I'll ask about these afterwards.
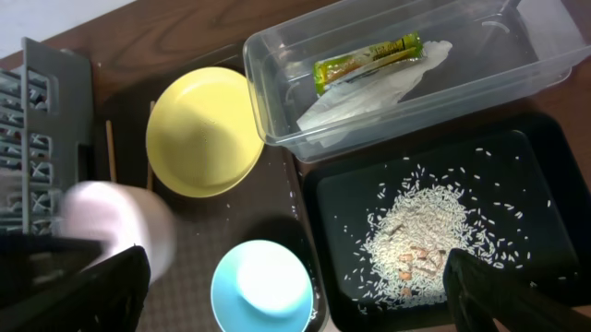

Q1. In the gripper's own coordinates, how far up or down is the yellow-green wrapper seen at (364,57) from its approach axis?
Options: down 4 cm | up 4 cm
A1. up 4 cm

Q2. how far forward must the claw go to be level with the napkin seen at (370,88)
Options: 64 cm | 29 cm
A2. 29 cm

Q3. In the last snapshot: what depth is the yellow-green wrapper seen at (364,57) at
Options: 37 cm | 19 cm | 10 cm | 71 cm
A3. 37 cm

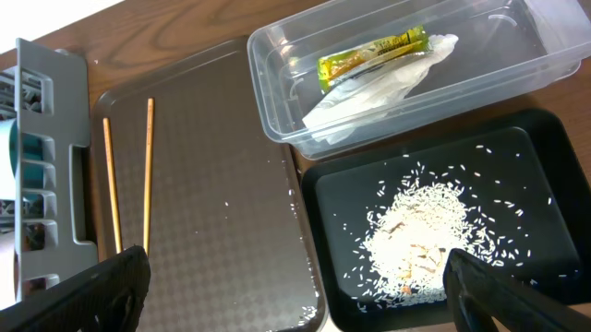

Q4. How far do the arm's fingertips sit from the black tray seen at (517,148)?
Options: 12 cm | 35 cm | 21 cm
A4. 35 cm

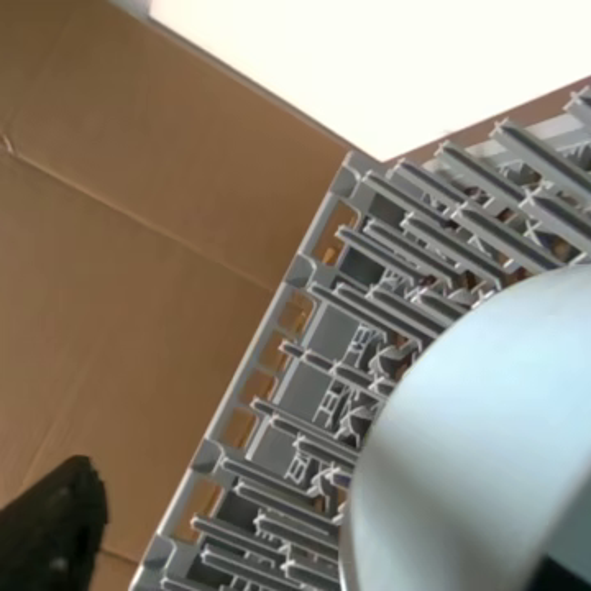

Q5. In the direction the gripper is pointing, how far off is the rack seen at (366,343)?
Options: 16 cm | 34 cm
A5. 34 cm

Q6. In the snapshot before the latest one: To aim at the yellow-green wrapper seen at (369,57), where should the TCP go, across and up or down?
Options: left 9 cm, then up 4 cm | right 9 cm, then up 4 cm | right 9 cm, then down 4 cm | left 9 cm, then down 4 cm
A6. right 9 cm, then up 4 cm

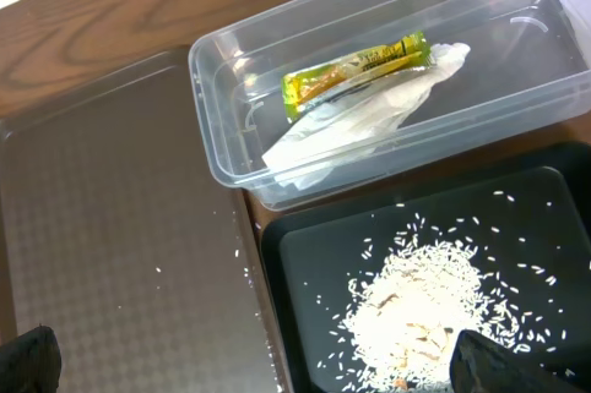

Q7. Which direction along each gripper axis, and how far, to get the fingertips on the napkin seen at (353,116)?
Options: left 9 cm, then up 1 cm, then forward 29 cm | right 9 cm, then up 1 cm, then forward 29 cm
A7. right 9 cm, then up 1 cm, then forward 29 cm

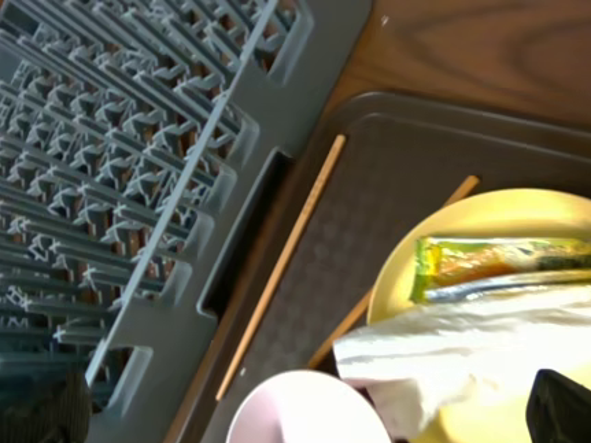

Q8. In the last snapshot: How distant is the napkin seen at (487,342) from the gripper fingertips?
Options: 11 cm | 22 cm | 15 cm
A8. 22 cm

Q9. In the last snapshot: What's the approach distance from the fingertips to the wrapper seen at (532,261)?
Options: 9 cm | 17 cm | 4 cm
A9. 17 cm

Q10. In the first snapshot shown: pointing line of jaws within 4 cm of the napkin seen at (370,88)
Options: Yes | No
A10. No

